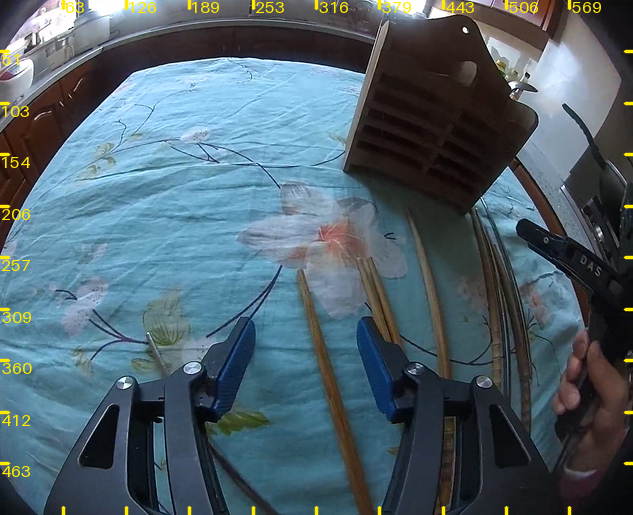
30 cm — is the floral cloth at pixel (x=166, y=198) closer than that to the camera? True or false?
True.

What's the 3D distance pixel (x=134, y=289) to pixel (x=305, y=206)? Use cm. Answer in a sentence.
My estimate is 13.0 cm.

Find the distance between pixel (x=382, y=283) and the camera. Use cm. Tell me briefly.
About 15.4 cm.

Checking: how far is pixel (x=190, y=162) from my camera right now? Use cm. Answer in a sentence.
It's roughly 18.0 cm from the lens.

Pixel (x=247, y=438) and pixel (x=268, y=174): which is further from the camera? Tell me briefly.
Pixel (x=268, y=174).

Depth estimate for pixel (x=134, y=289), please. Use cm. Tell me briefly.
Roughly 12.0 cm from the viewpoint.

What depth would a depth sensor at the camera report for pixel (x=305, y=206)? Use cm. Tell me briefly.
About 17.5 cm.

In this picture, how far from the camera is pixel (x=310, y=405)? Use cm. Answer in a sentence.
It's roughly 10.9 cm from the lens.

